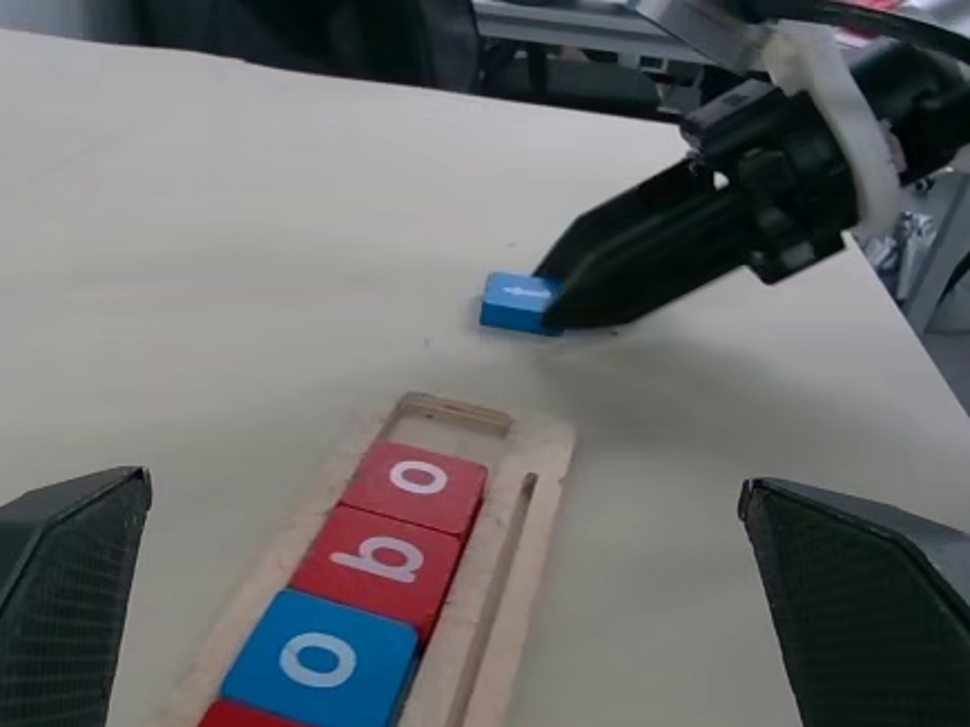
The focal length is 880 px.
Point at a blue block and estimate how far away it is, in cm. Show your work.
Location: (520, 304)
Edge pixels: (483, 299), (550, 306)
Size in the image = √((550 − 483)² + (306 − 299)²) = 67 px
Real size ≈ 2.3 cm
Depth = focal length × real size / size in the image = 880 × 2.3 / 67 = 30.2 cm
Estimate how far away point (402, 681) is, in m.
0.16
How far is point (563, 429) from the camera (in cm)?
26.0
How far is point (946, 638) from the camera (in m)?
0.07
